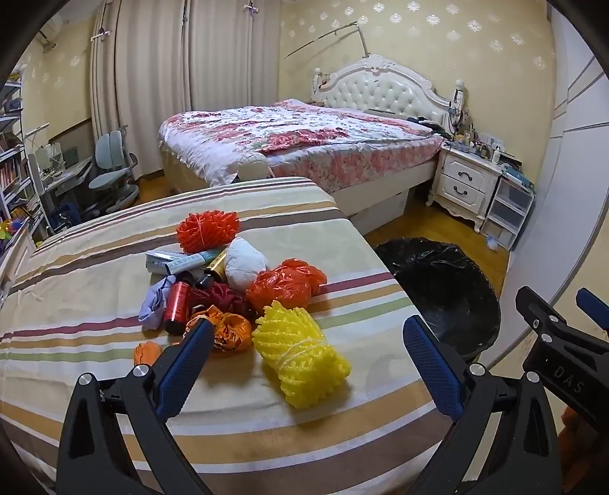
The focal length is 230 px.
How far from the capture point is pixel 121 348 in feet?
0.53

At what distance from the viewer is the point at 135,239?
0.988ft

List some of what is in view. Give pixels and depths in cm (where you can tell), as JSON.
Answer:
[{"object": "dark red bag", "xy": [221, 297], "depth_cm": 19.9}, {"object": "yellow foam net", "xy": [301, 362]}, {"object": "lilac scrap", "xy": [154, 308], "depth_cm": 18.2}, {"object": "red can", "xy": [178, 308], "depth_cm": 18.7}, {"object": "red foam net", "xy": [208, 229]}, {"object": "orange wrapper", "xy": [228, 331], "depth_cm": 16.2}]

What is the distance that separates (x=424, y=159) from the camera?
4.512ft

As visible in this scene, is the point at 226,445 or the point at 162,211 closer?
the point at 226,445

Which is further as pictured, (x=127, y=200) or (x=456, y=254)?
(x=127, y=200)

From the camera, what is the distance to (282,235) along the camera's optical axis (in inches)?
12.20

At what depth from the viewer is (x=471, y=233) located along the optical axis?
150.1 centimetres

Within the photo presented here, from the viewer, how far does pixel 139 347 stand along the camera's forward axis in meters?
0.15

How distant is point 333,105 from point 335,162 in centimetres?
211.7

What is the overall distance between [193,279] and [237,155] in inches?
21.15

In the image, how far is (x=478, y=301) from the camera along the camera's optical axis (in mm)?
351

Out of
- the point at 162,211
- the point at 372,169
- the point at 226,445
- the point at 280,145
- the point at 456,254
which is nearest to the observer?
the point at 226,445

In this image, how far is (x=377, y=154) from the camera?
1005mm

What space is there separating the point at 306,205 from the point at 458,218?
181.6 centimetres

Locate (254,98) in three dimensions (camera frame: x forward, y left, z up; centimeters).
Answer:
(254.6, 71.7, 211.1)

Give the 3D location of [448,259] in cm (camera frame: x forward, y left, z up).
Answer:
(40.6, -28.1, -0.7)

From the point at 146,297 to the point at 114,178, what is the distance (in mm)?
2204
